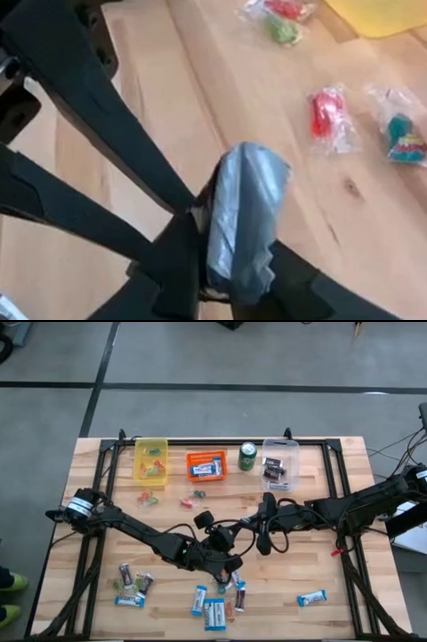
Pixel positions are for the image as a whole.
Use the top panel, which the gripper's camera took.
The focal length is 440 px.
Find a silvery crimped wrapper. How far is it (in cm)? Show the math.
Location: (239, 242)
Opposite edges: (209, 218), (275, 227)
Size in the image = √((275 - 209)² + (227 - 218)²) = 67 px
Real size ≈ 1.2 cm
Distance from the camera = focal length × real size / size in the image = 440 × 1.2 / 67 = 7.9 cm
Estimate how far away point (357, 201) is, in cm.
30.4
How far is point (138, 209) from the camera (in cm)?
32.9
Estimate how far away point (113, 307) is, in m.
0.064
